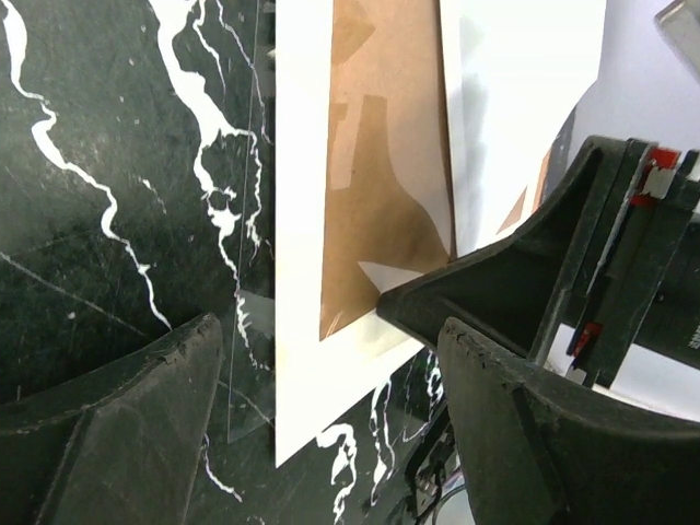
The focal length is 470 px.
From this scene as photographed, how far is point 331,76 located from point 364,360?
13.7cm

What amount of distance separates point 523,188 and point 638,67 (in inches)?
7.68

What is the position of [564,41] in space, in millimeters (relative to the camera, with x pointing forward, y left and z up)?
(353, -159, 164)

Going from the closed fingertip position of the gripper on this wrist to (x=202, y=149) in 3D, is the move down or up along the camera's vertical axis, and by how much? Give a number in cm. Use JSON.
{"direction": "up", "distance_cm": 5.0}

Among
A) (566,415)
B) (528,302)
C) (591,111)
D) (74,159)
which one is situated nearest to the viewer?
(566,415)

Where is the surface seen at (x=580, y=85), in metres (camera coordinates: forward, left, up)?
(0.421, -0.203, 0.155)

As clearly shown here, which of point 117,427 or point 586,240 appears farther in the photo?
point 586,240

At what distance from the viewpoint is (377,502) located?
0.31 m

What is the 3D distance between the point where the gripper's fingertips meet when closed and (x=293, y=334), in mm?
38

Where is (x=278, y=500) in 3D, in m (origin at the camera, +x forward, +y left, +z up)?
(0.212, 0.033, -0.108)

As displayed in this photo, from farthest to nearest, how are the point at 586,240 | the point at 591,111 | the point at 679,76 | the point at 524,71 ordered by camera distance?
the point at 591,111 > the point at 679,76 > the point at 524,71 > the point at 586,240

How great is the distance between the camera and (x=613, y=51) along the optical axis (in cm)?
44.5

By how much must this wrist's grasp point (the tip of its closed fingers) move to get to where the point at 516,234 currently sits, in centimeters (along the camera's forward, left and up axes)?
(2.1, -6.7, 2.9)

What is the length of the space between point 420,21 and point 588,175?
0.312 ft

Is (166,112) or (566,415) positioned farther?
(166,112)

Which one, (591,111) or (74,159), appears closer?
(74,159)

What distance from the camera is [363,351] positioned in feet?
0.76

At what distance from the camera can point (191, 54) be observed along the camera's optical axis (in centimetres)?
11.8

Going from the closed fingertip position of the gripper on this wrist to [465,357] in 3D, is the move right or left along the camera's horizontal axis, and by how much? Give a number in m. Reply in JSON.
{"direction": "right", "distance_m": 0.036}

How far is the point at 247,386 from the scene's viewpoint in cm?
17.2

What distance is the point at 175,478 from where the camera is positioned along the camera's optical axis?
0.360ft

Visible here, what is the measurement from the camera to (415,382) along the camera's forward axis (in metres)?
0.31

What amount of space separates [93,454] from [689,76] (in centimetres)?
52.7

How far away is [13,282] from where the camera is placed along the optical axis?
9.8cm

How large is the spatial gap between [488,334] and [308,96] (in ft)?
0.36

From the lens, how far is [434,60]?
211mm

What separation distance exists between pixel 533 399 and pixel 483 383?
2.3 cm
